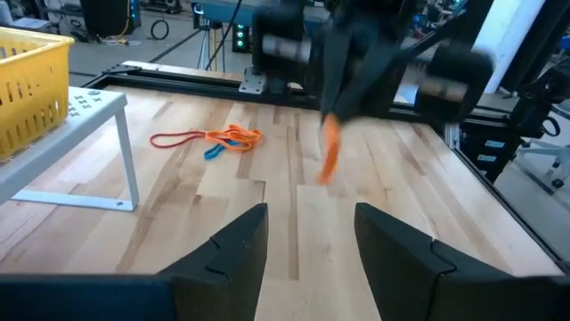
[INFO] end effector line-up move for the yellow basket at (x=34, y=77): left 16.4 cm / up 4.5 cm
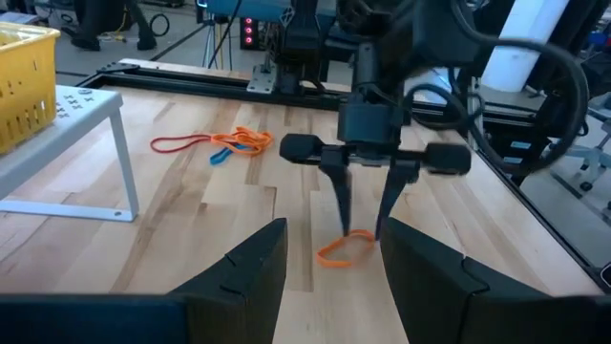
[INFO] end effector line-up move for the yellow basket at (x=26, y=41): left 16.8 cm / up 6.7 cm
